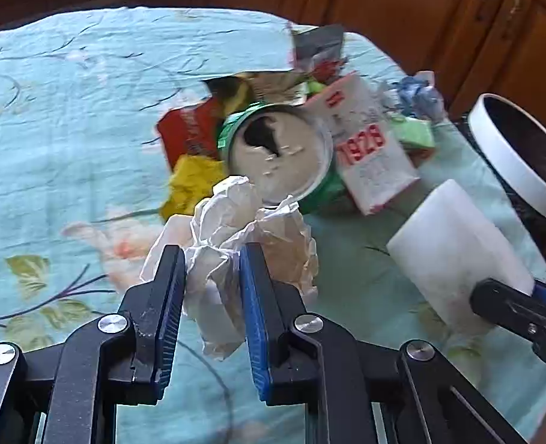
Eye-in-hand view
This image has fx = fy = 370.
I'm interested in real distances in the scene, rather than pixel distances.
| the spot at pixel (74, 377) distance from the spot at pixel (403, 305) | 0.205 m |
| camera-to-spot at pixel (2, 26) distance | 0.967 m |
| distance between the spot at pixel (152, 189) and the spot at pixel (96, 183) | 0.037 m |
| farther from lens, the spot at pixel (220, 38) or the spot at pixel (152, 189) | the spot at pixel (220, 38) |
| deeper object, the spot at pixel (74, 377) vs the spot at pixel (96, 183) | the spot at pixel (96, 183) |
| distance camera to the spot at pixel (403, 305) | 0.225 m |
| the spot at pixel (399, 273) z-depth | 0.240 m |
